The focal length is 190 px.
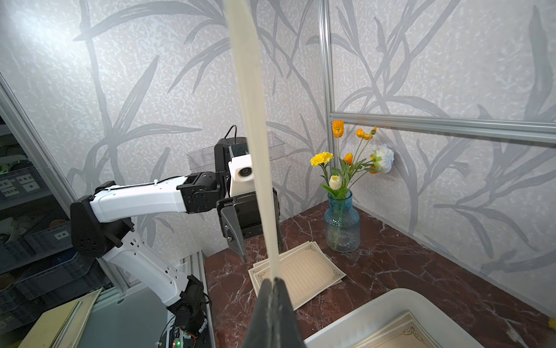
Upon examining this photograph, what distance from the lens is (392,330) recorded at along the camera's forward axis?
468 mm

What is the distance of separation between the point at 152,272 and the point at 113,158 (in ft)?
1.343

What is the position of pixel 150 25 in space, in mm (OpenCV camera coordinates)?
(-367, -423, 592)

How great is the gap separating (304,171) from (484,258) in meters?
0.654

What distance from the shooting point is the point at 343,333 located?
0.447 metres

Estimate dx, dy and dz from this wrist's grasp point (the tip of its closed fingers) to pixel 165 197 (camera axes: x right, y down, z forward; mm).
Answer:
(-200, -12, 274)

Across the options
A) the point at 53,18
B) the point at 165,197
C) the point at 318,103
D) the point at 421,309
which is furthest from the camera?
the point at 318,103

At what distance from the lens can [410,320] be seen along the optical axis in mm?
474

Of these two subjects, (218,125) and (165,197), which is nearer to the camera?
(165,197)

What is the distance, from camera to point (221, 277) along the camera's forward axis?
0.708 m

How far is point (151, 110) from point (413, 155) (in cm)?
88.5

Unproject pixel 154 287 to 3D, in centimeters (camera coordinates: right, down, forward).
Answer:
(-27.8, 24.8, 46.4)

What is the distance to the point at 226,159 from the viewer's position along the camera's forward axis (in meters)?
0.371

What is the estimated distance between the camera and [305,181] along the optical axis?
0.989 meters

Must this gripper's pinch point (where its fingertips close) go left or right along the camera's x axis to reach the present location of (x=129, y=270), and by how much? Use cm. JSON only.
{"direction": "left", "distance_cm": 32.0}

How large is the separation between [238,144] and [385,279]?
598mm

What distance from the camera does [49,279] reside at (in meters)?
1.547

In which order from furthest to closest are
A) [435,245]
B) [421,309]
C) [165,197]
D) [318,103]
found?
[318,103] > [435,245] > [421,309] > [165,197]

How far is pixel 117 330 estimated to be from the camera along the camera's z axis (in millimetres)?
611

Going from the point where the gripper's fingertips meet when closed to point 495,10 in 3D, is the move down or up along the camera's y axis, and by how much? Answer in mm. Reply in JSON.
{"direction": "up", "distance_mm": 370}

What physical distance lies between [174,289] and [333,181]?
1.607 ft

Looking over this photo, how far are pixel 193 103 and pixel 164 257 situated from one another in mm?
588

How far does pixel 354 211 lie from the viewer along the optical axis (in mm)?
684

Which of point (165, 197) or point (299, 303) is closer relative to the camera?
point (165, 197)

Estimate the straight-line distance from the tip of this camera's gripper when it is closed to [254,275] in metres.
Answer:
0.657

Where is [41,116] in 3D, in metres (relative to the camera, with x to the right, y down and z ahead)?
(-0.653, -0.154, 0.552)

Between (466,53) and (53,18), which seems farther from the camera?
(53,18)
